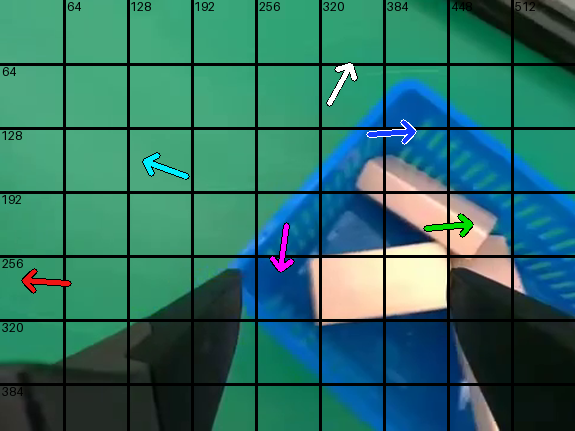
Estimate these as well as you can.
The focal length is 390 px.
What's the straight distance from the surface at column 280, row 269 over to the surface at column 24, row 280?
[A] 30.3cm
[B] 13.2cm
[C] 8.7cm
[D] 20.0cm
[B] 13.2cm
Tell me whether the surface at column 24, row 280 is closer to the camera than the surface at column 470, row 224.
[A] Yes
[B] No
[B] No
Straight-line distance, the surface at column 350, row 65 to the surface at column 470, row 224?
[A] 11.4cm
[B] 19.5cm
[A] 11.4cm
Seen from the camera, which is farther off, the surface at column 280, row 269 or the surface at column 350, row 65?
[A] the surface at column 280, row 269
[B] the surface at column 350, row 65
[B] the surface at column 350, row 65
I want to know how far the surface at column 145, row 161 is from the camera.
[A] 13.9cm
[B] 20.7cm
[B] 20.7cm
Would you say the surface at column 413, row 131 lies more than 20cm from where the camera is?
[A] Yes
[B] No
[B] No
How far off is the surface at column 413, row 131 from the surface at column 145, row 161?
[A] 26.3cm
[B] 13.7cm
[B] 13.7cm
